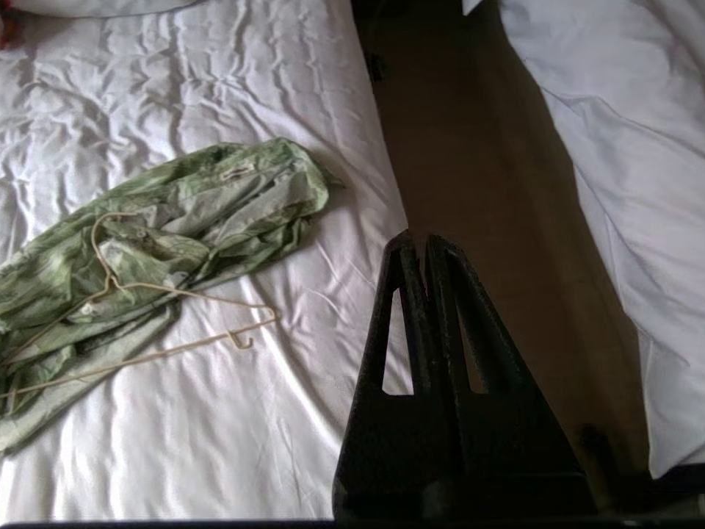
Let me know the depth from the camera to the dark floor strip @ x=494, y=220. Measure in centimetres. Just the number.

155.2

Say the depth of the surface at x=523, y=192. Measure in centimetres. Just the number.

160.2

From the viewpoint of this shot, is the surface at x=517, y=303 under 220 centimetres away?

yep

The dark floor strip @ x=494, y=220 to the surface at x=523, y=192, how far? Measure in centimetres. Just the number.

16.2

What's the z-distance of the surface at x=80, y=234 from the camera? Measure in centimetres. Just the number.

70.4

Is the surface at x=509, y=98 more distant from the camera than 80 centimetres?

yep

